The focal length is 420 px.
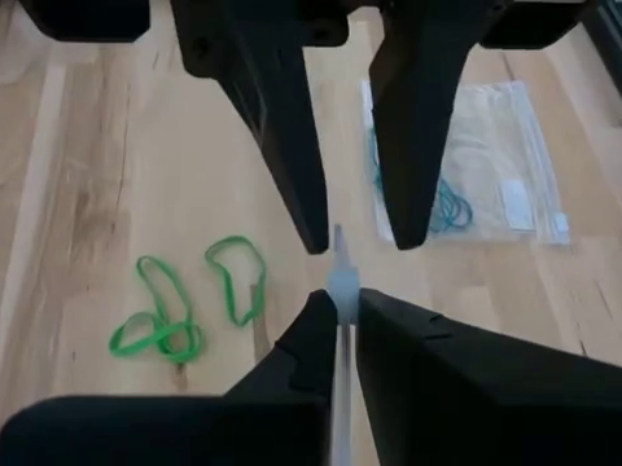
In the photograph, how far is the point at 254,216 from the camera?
32.8 centimetres

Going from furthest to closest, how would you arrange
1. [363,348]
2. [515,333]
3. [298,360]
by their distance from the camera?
1. [515,333]
2. [363,348]
3. [298,360]

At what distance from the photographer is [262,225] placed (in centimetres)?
32.5

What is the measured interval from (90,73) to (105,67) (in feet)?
0.048

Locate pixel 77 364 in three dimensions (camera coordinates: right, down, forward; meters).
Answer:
(-0.157, 0.088, 0.274)

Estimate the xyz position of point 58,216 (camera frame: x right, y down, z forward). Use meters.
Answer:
(-0.196, -0.013, 0.318)

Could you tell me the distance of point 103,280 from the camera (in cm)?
30.0

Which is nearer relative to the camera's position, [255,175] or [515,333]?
[515,333]

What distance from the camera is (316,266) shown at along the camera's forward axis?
314mm

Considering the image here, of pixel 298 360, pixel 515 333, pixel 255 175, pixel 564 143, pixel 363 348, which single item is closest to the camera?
pixel 298 360

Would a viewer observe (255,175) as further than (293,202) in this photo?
Yes

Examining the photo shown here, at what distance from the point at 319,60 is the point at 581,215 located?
26.6 centimetres

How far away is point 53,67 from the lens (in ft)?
1.250

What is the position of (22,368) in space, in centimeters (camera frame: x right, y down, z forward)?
(-19.3, 9.1, 27.1)

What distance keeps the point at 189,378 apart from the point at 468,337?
24.7cm

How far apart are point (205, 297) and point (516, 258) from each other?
0.777ft

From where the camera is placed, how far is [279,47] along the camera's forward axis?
103 mm

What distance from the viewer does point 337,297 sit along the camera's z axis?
100 mm

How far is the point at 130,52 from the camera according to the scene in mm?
394

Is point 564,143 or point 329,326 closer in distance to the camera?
point 329,326

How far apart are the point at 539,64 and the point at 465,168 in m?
0.158

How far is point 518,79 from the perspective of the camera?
16.04 inches

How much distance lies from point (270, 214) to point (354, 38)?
0.212m
